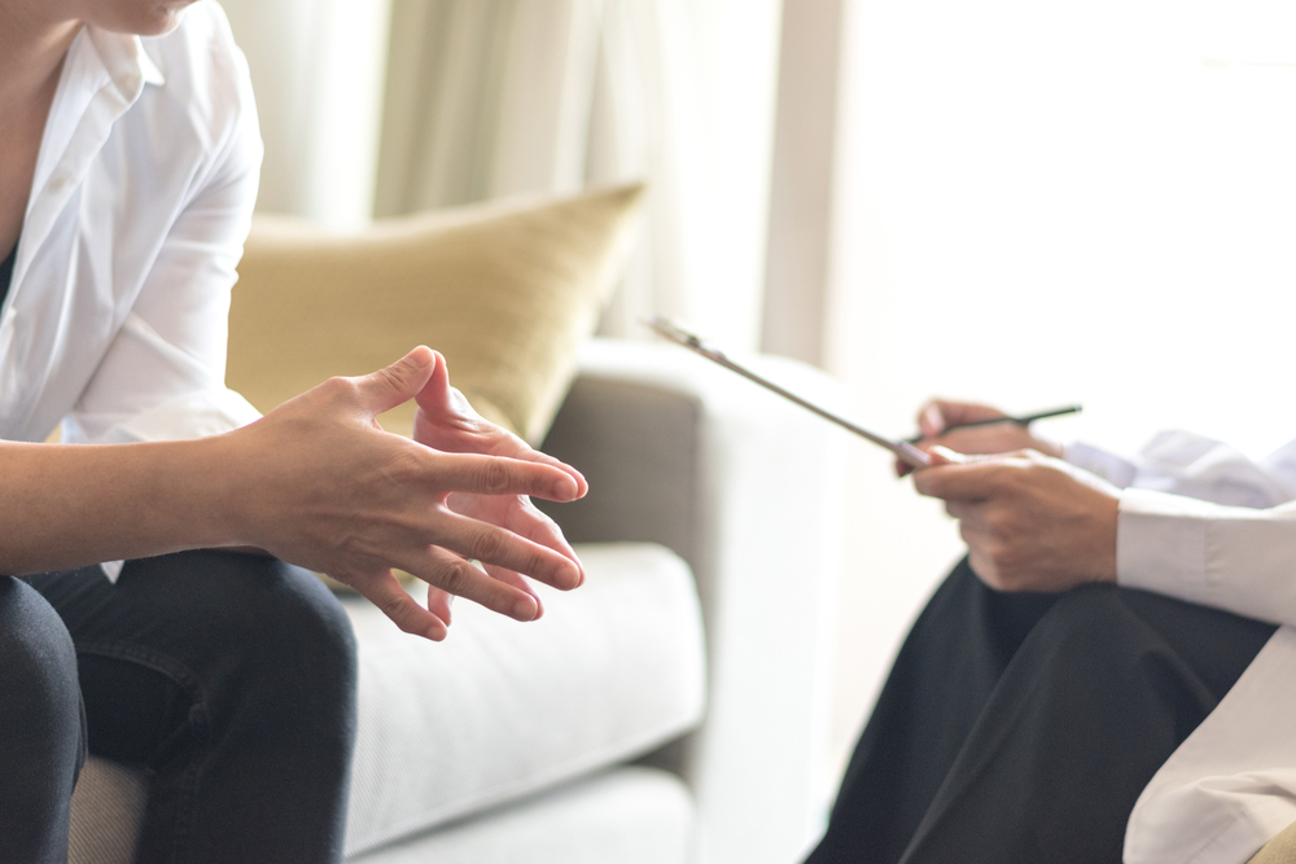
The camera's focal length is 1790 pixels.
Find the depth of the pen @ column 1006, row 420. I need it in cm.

111.9

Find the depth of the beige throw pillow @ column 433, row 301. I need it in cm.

127.7

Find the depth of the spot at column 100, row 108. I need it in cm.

91.2

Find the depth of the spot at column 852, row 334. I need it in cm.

166.4

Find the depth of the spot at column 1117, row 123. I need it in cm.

143.2

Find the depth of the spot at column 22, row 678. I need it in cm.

77.0

